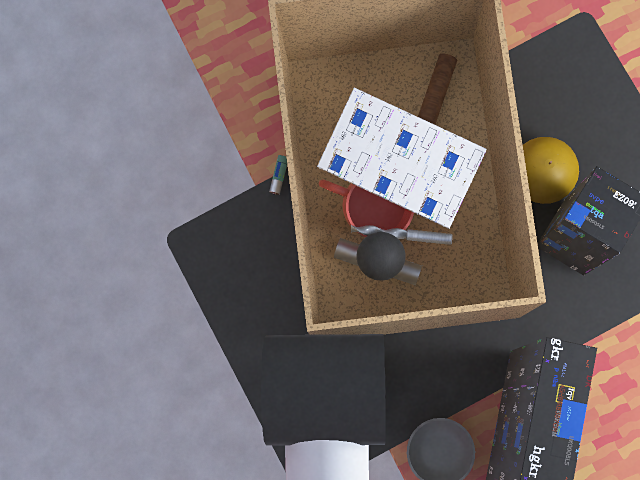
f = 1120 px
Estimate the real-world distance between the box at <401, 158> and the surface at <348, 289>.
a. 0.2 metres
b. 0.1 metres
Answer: a
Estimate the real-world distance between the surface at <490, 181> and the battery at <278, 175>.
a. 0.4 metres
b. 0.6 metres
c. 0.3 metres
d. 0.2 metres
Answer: c
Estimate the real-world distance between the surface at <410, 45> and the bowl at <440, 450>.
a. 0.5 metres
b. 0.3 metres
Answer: a
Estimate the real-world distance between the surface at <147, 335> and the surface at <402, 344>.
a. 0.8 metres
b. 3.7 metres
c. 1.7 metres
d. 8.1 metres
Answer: a
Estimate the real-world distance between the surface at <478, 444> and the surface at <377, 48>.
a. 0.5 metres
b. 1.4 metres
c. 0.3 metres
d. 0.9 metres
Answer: a
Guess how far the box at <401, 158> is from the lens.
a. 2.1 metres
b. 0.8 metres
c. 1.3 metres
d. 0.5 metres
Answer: c
